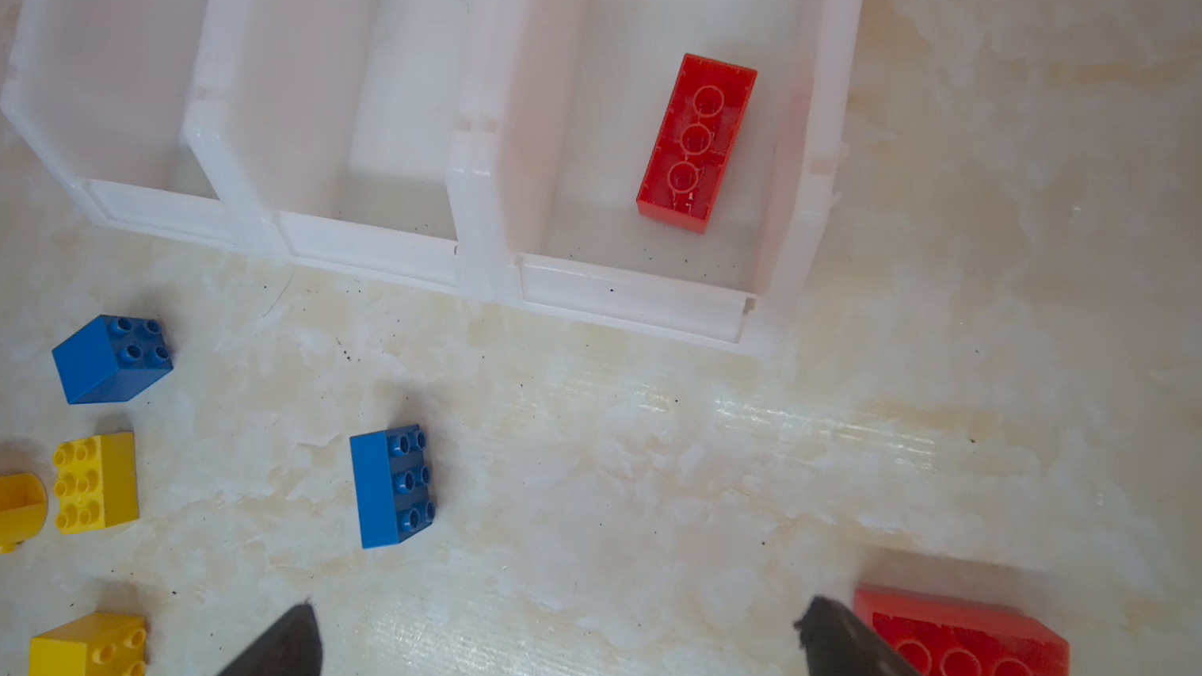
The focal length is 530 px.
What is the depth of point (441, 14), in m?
0.285
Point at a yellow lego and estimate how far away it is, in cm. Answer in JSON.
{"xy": [87, 655], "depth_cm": 27.4}
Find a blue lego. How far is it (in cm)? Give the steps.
Location: (113, 358)
Edges: (100, 316), (125, 401)
Size in the image = sqrt((125 - 100)^2 + (401 - 316)^2) = 89 px
Real size: about 4.9 cm
Distance = focal length * real size / size in the image = 530 * 4.9 / 89 = 29.2 cm
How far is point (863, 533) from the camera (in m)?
0.224
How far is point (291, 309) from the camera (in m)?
0.297
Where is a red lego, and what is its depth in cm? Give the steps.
Location: (700, 127)
Edges: (660, 130), (730, 153)
Size in the image = sqrt((730 - 660)^2 + (153 - 130)^2) = 74 px
Real size: about 3.1 cm
Distance = focal length * real size / size in the image = 530 * 3.1 / 74 = 22.2 cm
